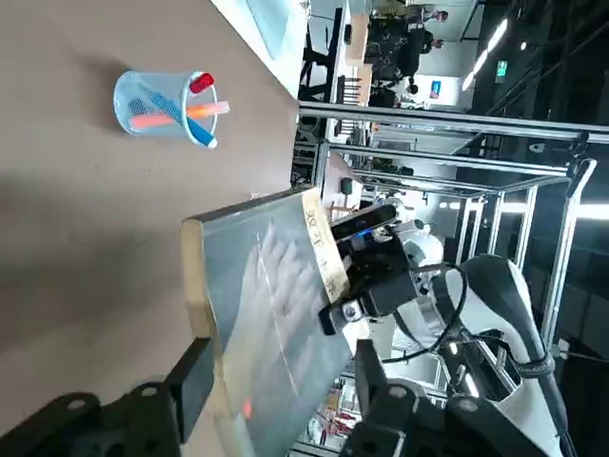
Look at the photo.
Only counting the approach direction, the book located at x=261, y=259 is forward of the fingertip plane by 6.8 cm.
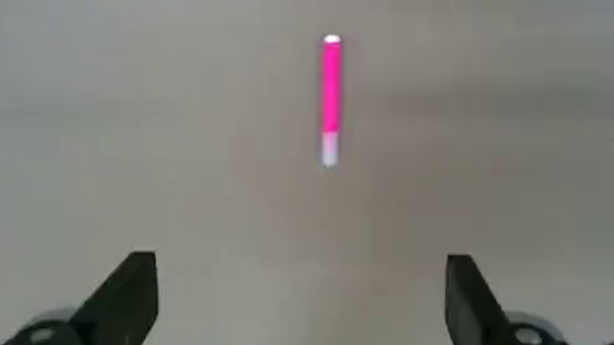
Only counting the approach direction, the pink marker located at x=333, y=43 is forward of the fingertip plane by 32.8 cm.
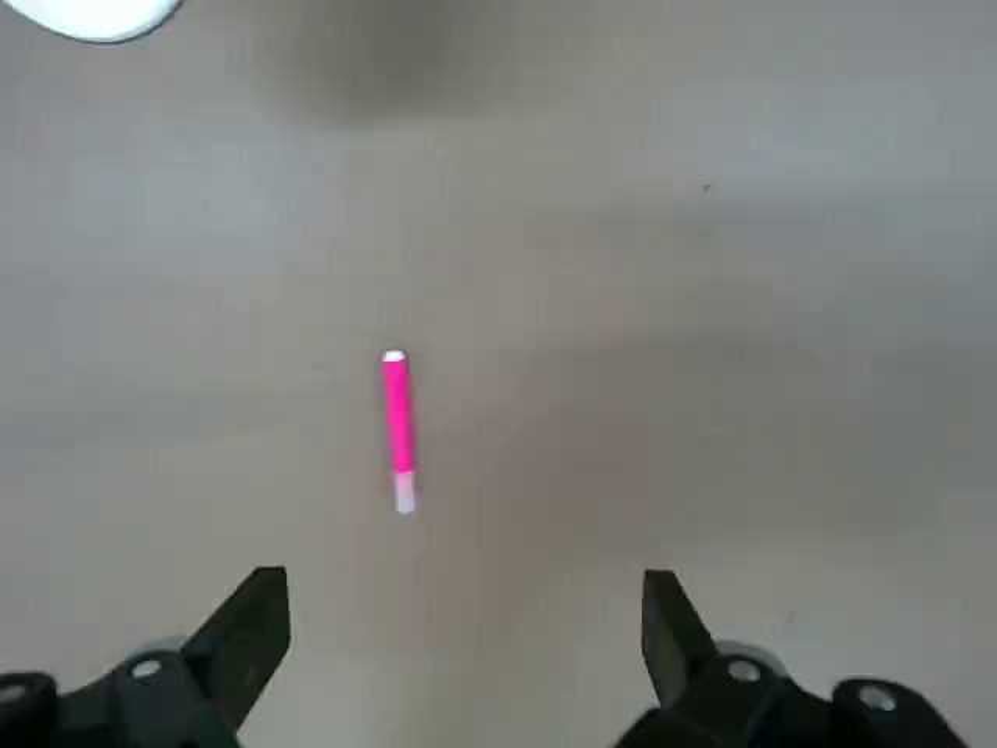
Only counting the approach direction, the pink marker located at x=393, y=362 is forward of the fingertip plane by 30.5 cm.
